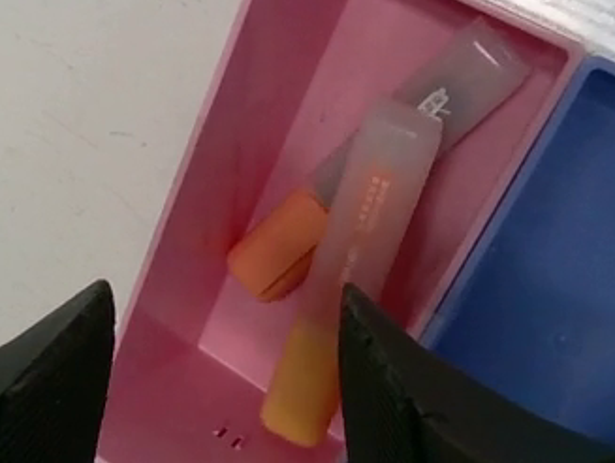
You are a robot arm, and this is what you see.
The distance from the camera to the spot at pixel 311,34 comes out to 22.0 cm.
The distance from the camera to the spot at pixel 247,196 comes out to 24.9 cm.
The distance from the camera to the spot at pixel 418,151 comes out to 20.2 cm.
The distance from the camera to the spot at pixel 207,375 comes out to 27.4 cm.
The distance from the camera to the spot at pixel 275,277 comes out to 24.7 cm.
